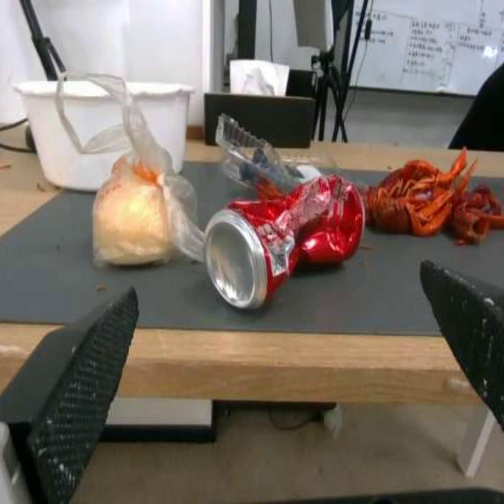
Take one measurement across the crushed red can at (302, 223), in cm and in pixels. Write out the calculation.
Real size ~ 13.3 cm
Edge pixels: (209, 274), (358, 193)
Size in the image = sqrt((358 - 209)**2 + (274 - 193)**2) = 170 px
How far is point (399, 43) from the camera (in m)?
2.346
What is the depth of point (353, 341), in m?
0.225
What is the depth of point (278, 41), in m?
2.436
